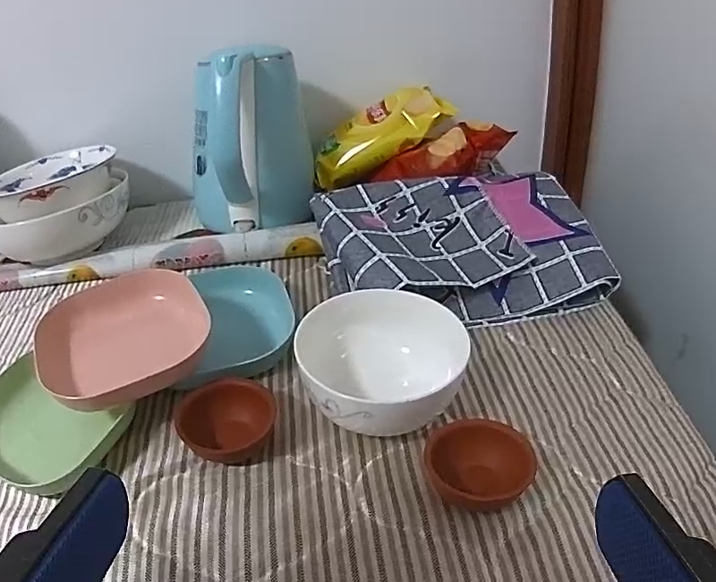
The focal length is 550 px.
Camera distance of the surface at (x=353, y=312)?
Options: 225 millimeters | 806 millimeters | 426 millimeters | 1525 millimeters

426 millimeters

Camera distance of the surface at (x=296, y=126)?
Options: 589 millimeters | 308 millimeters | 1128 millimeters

589 millimeters

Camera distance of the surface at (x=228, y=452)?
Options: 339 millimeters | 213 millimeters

339 millimeters

